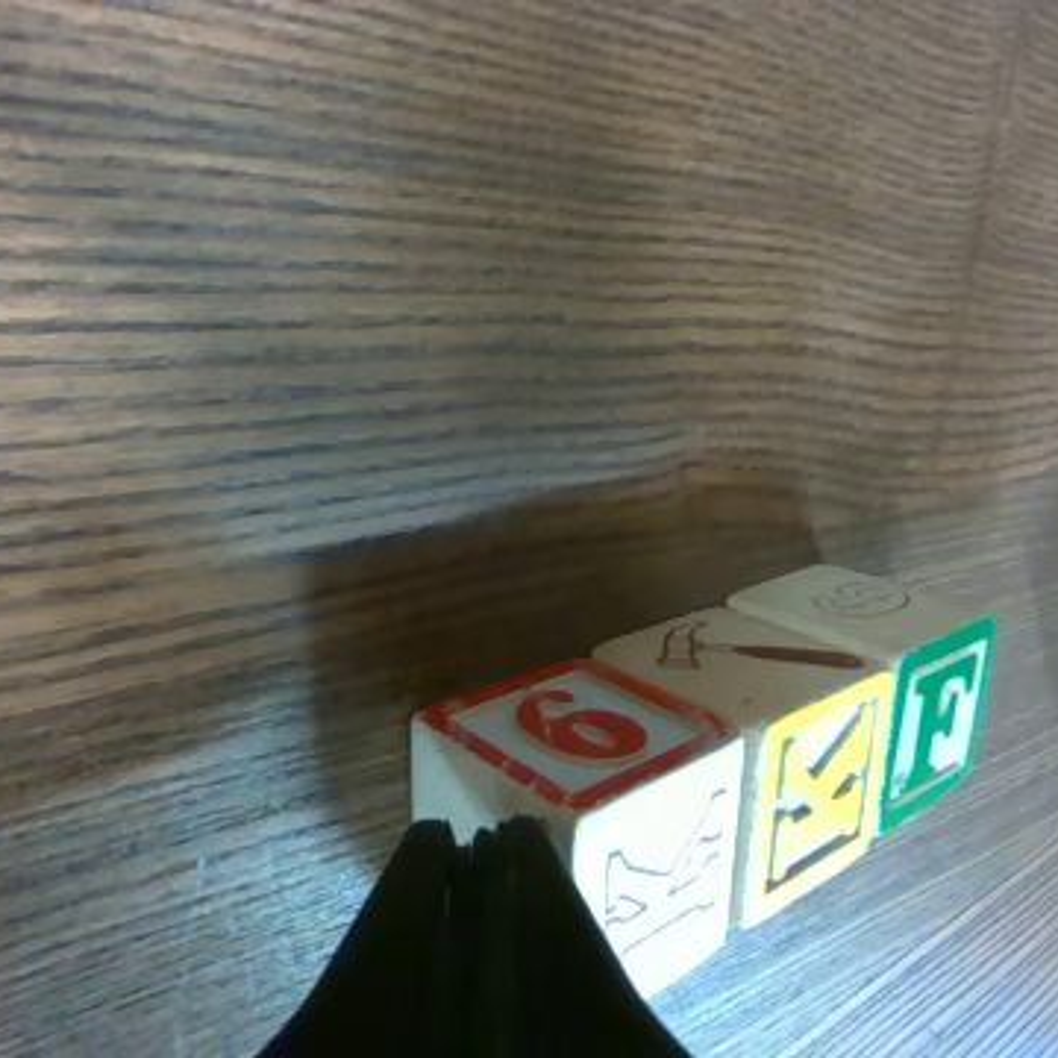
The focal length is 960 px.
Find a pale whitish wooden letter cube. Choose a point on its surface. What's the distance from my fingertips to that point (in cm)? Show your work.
Where the fingertips would meet: pixel (473, 870), depth ≈ 9.5 cm
Pale whitish wooden letter cube: pixel (574, 747), depth ≈ 10.8 cm
Ahead = object depth - fingertip depth = 10.8 - 9.5 = 1.3 cm
Right of the fingertips ≈ 1.1 cm
Down from the fingertips ≈ -0.9 cm
Straight-line distance = sqrt(ahead^2 + right^2 + down^2) = sqrt(1.3^2 + 1.1^2 + (-0.9)^2) = 1.9 cm
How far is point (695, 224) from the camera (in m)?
0.131
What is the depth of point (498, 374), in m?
0.116
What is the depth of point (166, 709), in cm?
10.0
